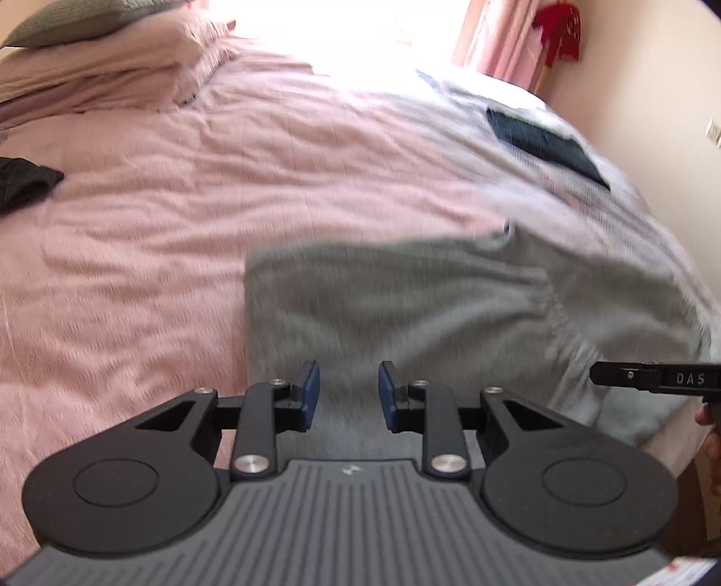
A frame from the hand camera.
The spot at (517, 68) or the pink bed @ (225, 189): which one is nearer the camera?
Pretty sure it's the pink bed @ (225, 189).
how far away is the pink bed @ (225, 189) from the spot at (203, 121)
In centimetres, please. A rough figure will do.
Best guess: 22 cm.
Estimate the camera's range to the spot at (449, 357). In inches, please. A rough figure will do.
9 in.
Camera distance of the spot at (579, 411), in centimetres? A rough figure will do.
Close to 22 cm.
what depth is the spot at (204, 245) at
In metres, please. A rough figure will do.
That's 0.28 m.
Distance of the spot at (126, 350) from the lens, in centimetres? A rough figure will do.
19 cm, roughly.
